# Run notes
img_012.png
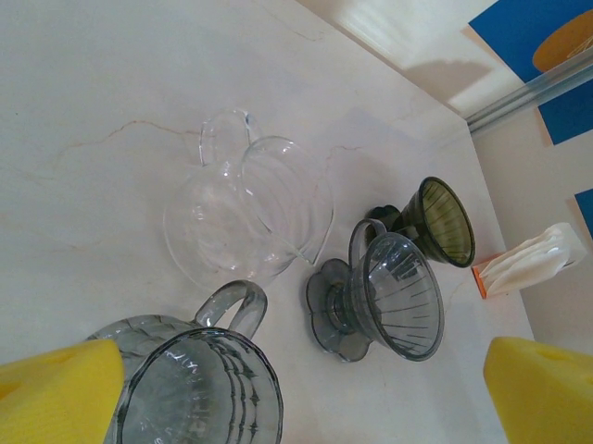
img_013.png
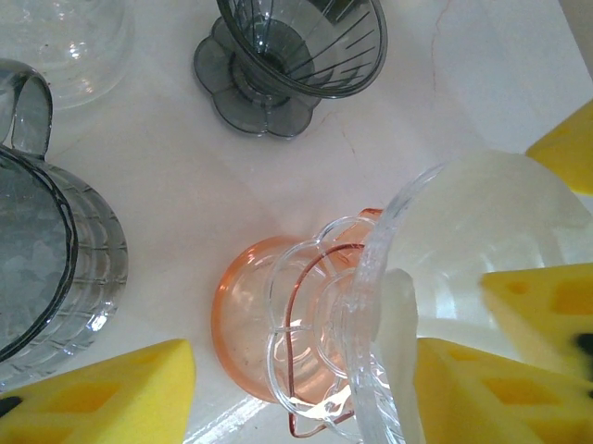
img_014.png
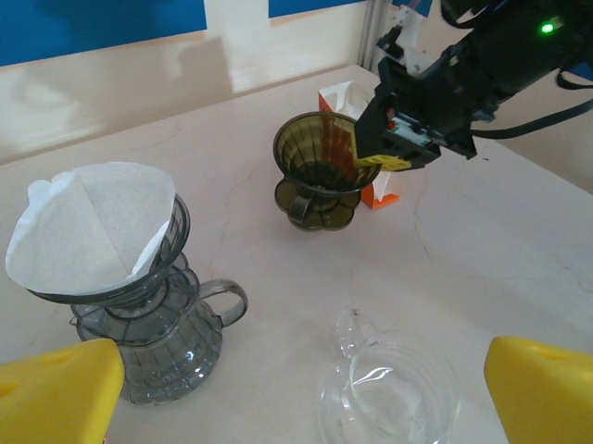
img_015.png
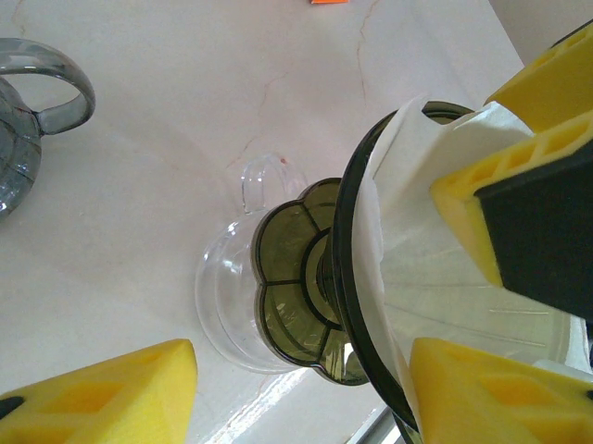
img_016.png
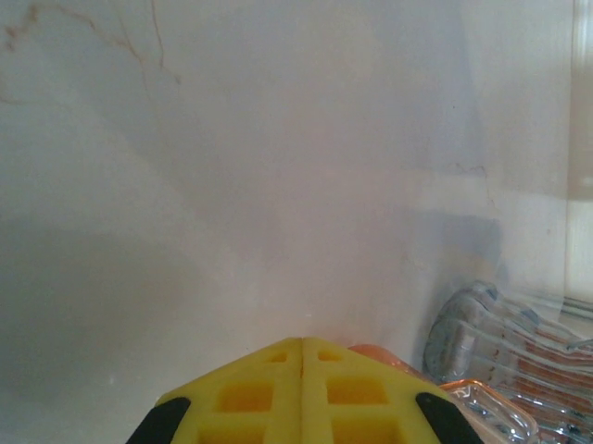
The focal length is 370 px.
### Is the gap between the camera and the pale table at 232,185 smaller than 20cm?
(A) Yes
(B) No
(A)

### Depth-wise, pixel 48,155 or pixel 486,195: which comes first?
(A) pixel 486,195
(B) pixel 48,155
(B)

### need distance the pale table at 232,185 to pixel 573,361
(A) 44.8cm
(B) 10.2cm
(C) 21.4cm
(C)

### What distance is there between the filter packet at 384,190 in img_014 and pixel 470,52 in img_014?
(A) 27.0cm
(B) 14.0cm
(A)

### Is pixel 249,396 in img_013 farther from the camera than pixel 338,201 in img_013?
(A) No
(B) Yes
(A)

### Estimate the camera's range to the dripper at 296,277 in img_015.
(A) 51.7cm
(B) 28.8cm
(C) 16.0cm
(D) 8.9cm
(C)

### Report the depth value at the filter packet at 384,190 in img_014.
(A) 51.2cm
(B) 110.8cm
(A)

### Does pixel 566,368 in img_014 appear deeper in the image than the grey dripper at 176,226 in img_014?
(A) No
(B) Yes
(A)

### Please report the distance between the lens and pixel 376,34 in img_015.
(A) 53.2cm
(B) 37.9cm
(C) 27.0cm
(B)

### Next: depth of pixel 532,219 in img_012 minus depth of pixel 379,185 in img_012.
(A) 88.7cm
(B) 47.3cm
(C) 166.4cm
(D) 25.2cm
(D)

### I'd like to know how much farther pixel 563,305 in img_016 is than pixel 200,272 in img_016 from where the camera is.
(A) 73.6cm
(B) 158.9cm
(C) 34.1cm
(A)

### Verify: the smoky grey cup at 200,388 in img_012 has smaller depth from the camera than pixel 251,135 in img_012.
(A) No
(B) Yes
(B)

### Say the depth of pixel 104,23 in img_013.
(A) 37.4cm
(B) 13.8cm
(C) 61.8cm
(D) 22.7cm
(D)

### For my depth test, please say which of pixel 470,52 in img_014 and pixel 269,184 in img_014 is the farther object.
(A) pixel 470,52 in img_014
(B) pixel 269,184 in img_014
(B)

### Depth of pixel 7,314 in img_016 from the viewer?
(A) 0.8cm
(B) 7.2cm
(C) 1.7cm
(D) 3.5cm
(B)

